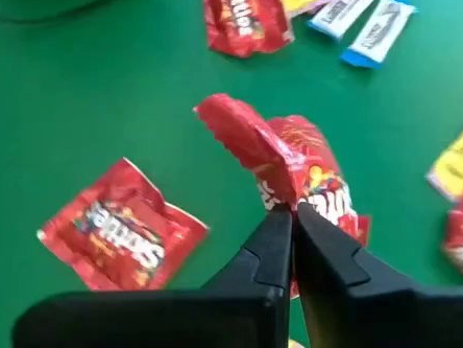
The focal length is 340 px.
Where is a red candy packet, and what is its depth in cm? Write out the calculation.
Position in the image: (121, 234)
Edges: (80, 193), (170, 278)
Size in the image = √((170 - 80)² + (278 - 193)²) = 124 px
Actual size ≈ 8.3 cm
Depth = focal length × actual size / size in the image = 340 × 8.3 / 124 = 22.8 cm
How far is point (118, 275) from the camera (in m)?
0.20
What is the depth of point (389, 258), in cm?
22.9
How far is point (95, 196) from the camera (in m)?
0.22
